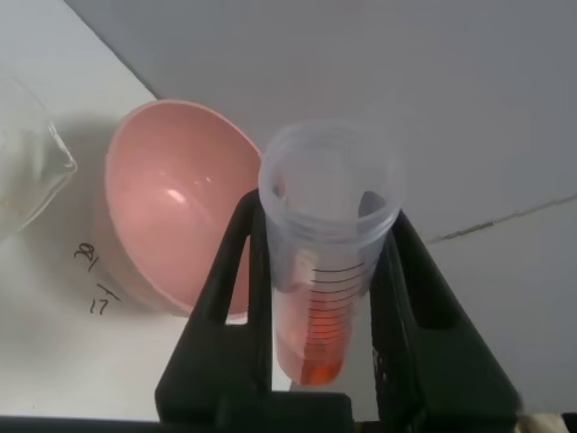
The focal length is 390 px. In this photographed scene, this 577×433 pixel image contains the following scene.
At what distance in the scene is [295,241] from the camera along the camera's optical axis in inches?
3.86

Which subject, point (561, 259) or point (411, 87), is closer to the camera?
point (411, 87)

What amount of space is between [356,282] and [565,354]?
0.470m

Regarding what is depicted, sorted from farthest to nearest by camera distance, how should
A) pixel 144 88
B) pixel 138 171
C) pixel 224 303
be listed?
pixel 144 88 → pixel 138 171 → pixel 224 303

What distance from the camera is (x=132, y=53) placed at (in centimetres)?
32.0

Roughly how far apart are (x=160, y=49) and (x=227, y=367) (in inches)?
11.99

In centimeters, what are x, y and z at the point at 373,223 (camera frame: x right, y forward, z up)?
(2.1, 9.5, -0.2)

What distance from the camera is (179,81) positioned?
327 millimetres

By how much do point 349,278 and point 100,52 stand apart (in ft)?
1.010

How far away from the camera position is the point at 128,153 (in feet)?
0.818

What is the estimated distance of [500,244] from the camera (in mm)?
365

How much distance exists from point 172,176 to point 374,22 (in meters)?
0.179

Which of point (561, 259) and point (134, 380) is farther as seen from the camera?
point (561, 259)

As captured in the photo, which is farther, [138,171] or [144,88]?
[144,88]

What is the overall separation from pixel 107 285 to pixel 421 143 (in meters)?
0.257

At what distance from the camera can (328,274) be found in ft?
0.339

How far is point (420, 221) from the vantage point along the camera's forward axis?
0.370 meters

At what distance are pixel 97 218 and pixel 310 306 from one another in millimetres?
149

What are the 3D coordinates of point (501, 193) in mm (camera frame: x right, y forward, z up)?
(180, 328, 20)

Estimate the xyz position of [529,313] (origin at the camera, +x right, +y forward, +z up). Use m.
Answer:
(0.257, 0.414, -0.103)

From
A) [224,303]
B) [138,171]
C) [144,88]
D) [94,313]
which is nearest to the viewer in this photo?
[224,303]

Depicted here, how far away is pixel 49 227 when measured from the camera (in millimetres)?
241

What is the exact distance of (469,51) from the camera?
10.32 inches
